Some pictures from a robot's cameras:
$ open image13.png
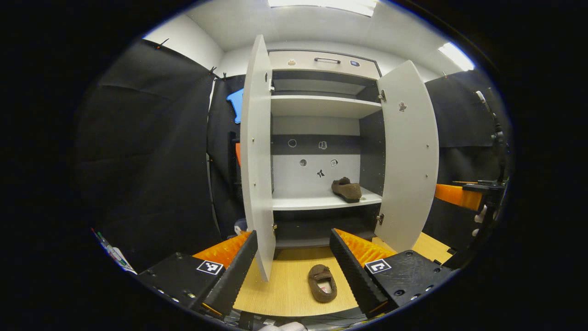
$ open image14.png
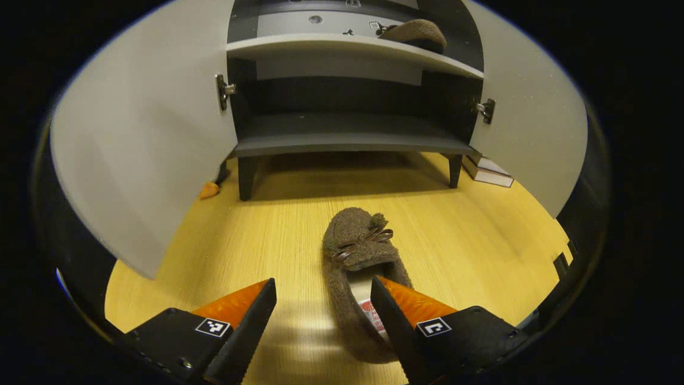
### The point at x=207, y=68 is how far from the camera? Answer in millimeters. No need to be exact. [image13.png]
Its depth is about 746 mm.

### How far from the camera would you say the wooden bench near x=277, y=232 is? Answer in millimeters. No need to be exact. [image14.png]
Around 296 mm.

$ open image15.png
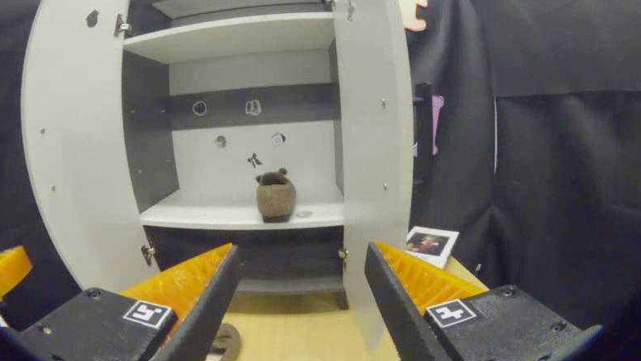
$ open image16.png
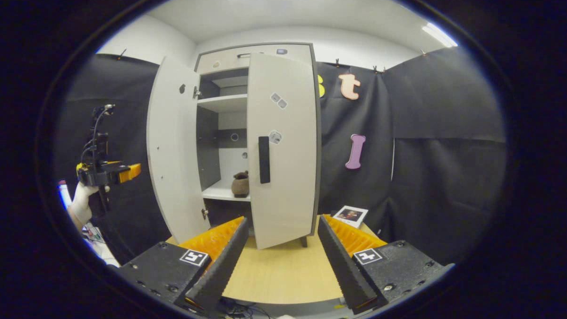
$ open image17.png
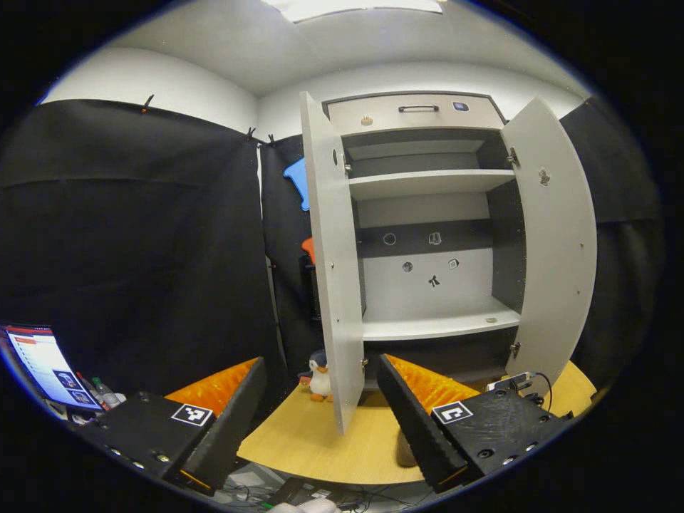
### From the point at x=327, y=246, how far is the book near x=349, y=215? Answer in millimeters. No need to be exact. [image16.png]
Just about 822 mm.

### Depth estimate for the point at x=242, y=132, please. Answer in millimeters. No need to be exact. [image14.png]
Roughly 336 mm from the viewpoint.

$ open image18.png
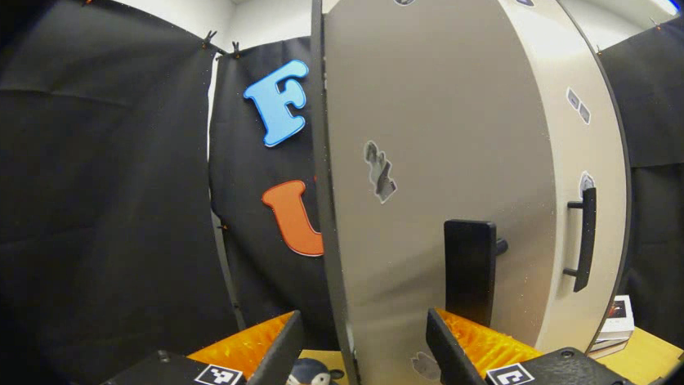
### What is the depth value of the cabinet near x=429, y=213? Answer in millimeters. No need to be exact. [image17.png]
I'd say 767 mm.

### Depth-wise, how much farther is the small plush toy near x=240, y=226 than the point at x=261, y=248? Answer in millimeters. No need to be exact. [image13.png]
289 mm more distance.

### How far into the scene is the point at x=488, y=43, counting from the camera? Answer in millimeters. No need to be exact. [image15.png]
864 mm, roughly.

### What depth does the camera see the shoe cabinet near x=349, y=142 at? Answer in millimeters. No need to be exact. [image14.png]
It's about 306 mm away.

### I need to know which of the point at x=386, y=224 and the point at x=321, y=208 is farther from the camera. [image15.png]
The point at x=321, y=208 is the farther one.

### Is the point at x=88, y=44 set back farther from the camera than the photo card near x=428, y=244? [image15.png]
no

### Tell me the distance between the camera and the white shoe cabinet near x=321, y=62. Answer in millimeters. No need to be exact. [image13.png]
It's 463 mm away.

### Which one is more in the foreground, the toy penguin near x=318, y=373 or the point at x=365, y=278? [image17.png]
It looks like the toy penguin near x=318, y=373 is nearer.

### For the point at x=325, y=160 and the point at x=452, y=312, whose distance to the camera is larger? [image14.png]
The more distant is the point at x=325, y=160.

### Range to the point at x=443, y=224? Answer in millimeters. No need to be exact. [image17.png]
Looks like 761 mm.

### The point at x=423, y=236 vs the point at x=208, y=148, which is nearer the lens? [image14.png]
the point at x=208, y=148

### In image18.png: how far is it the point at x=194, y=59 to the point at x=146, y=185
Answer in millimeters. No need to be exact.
Looks like 539 mm.

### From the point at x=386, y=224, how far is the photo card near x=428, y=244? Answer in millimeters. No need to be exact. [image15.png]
Around 588 mm, point to point.

